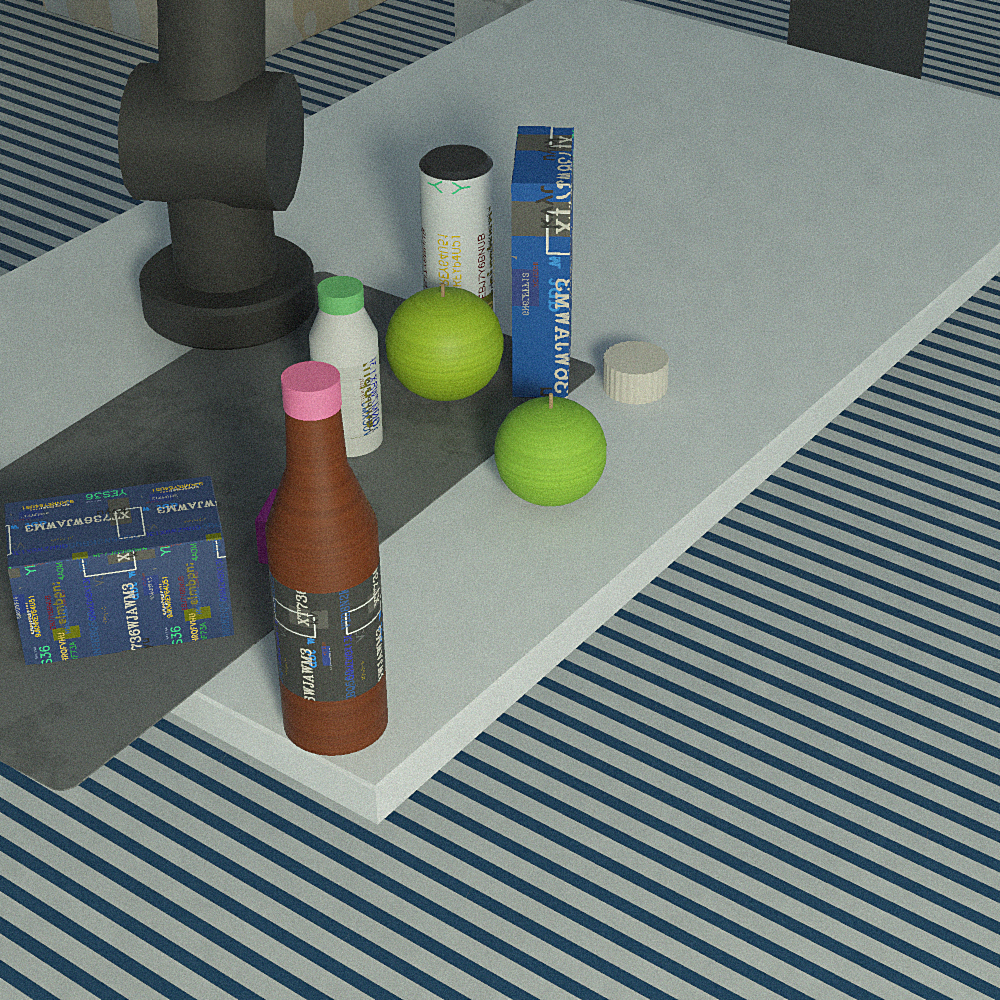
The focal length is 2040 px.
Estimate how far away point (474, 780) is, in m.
2.024
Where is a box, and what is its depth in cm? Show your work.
Position in the image: (118, 570)
Endpoints: (11, 585), (225, 555)
Span in pixels = √((225 - 11)² + (585 - 555)²) = 216 px
True span ≈ 12.3 cm
Distance from the camera = focal length × true span / span in pixels = 2040 × 12.3 / 216 = 116.2 cm
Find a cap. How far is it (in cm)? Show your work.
Position in the image: (635, 372)
Endpoints: (603, 373), (667, 373)
Span in pixels = 667 - 603 = 64 px
True span ≈ 4.5 cm
Distance from the camera = focal length × true span / span in pixels = 2040 × 4.5 / 64 = 143.4 cm
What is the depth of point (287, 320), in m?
1.508
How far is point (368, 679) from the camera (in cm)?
112.2
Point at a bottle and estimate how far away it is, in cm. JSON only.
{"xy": [354, 358], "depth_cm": 134.2}
